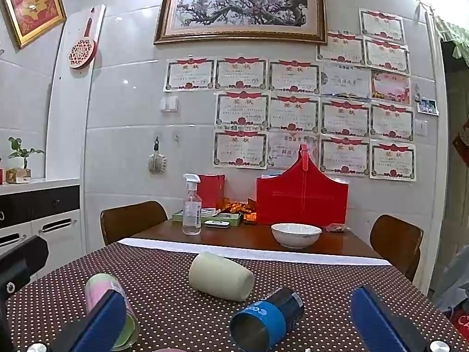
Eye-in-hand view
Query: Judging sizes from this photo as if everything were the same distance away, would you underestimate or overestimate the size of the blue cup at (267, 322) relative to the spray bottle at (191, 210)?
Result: Overestimate
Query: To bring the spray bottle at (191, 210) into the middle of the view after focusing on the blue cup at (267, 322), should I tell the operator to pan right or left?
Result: Left
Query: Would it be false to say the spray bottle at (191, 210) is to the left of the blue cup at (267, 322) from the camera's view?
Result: No
